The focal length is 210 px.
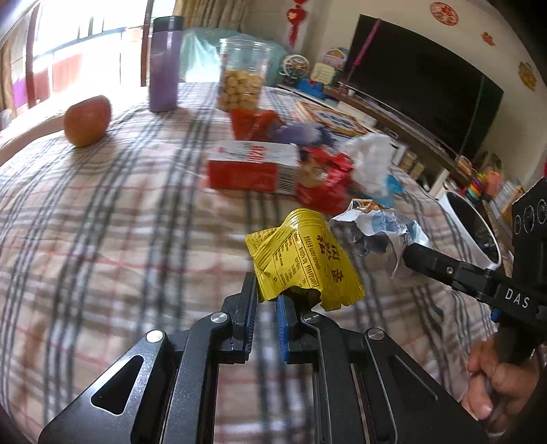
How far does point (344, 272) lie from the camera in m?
0.091

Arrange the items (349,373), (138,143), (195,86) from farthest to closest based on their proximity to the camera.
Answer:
(195,86), (138,143), (349,373)

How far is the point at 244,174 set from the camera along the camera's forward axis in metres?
0.187

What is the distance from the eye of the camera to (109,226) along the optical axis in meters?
0.145

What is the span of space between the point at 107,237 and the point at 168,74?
12.45 inches

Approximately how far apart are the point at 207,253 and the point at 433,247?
0.927 feet

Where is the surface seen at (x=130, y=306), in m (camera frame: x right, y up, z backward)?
(-0.089, -0.054, -0.113)

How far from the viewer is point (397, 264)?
0.402 ft

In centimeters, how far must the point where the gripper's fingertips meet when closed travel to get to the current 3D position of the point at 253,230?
5.4

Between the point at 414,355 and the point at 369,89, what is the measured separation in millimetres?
1724

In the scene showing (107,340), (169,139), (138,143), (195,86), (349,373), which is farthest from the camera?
(195,86)

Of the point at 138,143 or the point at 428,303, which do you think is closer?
the point at 428,303

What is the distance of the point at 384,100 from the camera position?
1.179 metres

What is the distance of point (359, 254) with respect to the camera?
0.181m

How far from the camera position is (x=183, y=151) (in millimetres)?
228

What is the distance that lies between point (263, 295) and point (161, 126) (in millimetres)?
309

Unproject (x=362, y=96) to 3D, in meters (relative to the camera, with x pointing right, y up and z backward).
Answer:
(0.776, 1.005, -1.297)

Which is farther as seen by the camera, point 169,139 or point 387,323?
point 169,139

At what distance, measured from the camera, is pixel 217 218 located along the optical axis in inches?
6.80

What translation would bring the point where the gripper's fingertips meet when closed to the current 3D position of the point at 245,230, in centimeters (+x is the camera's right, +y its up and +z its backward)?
(-1.5, 3.0, -4.3)

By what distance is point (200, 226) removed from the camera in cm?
16.6

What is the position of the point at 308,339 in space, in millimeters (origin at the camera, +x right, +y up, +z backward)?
(17, -42, -68)

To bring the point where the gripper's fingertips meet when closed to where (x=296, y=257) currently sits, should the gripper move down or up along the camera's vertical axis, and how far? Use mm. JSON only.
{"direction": "up", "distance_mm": 21}

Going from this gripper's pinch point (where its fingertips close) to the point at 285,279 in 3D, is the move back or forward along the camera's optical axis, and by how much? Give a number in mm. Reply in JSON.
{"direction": "back", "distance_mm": 39}

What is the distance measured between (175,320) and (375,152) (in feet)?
0.773

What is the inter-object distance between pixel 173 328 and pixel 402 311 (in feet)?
0.611

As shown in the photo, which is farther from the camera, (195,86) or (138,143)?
(195,86)
